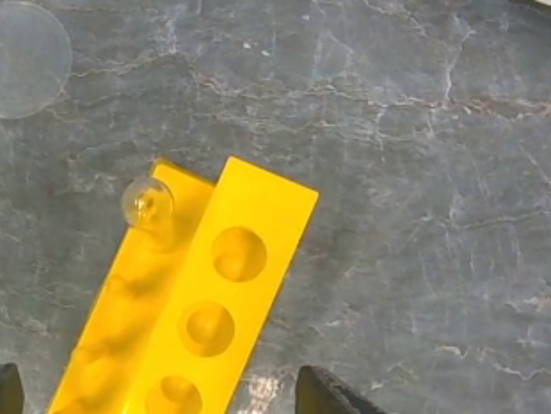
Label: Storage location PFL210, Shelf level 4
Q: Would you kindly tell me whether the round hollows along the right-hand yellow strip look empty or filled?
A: The round hollows in view look empty.
Q: Find the distance between the surface at column 77, row 146 and the camera.
A: 36.2 centimeters
Q: Along the viewing direction, how far away is the surface at column 375, row 175?
A: 37.8 centimeters
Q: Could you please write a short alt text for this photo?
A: A bright yellow holder with round hollows lies on a dark grey, marble-patterned surface, with a small clear rounded object on it.
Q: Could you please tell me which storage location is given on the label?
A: The storage location given is PFL210.
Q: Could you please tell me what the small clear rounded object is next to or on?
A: It is at the upper end of the left-hand yellow strip, next to the raised strip with the hollows.
Q: Depth reading at the point near column 187, row 390?
A: 26.4 centimeters
Q: What's the camera's distance to the point near column 13, row 55?
A: 36.6 centimeters
